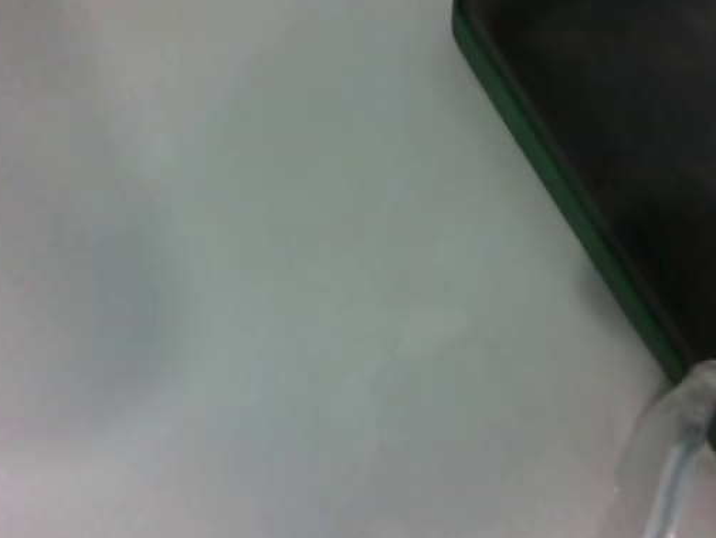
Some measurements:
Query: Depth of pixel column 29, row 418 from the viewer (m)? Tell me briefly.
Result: Its depth is about 0.220 m.
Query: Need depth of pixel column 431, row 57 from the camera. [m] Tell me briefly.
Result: The camera is 0.236 m from pixel column 431, row 57.
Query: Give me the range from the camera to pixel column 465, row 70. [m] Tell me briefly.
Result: Its depth is about 0.234 m.
